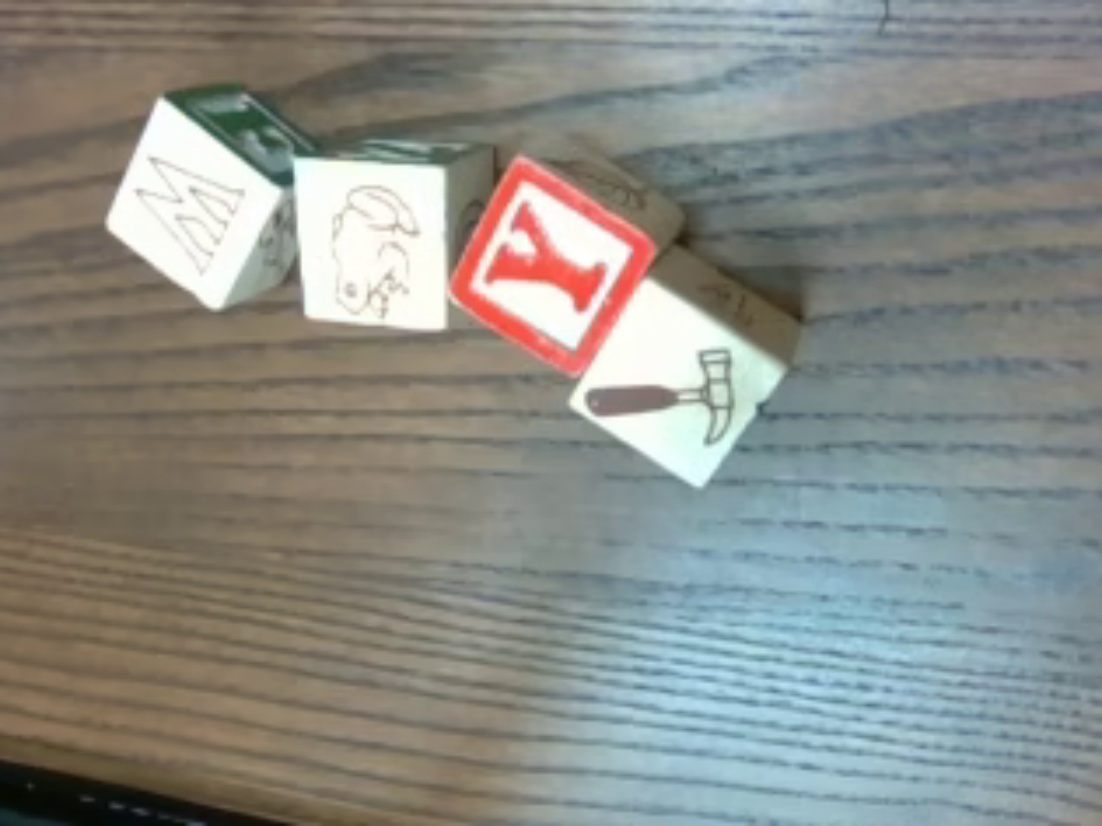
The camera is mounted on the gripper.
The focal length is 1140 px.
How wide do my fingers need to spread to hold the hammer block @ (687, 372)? 2.9 centimetres
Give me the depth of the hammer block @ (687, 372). 20.4 centimetres
